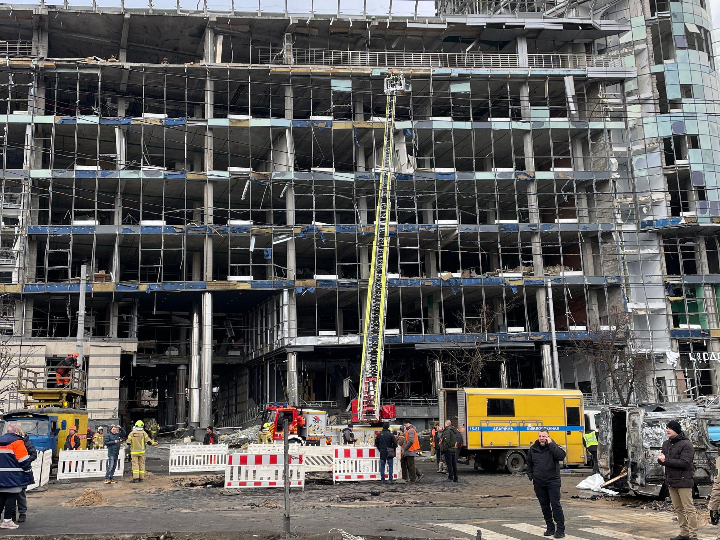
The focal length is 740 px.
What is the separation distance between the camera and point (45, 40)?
47.5 meters

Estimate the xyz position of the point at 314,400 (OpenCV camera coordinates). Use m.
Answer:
(-3.31, 9.46, 53.76)

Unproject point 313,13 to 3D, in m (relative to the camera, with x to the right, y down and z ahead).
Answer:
(-3.09, -16.91, 48.47)

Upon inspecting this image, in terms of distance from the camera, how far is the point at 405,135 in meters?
48.4

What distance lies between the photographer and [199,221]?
159ft

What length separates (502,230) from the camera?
154 ft

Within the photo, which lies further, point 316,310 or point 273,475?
point 316,310

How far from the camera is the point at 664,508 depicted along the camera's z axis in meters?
14.2

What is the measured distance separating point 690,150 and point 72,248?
41331 millimetres

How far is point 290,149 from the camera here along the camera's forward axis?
46.4 m

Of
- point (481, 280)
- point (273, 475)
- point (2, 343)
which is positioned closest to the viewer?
point (273, 475)

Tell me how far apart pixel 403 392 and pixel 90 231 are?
22.9 metres

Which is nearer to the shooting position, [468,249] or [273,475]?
[273,475]

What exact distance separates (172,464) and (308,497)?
8565 millimetres

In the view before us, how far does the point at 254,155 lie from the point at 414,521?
41456 millimetres

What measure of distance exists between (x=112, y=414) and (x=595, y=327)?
97.5 feet

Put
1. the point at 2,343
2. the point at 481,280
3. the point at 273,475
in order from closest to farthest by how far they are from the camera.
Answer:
1. the point at 273,475
2. the point at 2,343
3. the point at 481,280

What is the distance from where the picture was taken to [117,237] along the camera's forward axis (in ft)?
145

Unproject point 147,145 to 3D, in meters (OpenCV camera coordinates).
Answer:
(-14.11, -8.26, 49.03)

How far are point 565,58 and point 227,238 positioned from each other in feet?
90.9

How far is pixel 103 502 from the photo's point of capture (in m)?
16.3

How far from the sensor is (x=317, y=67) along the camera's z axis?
47.3 m
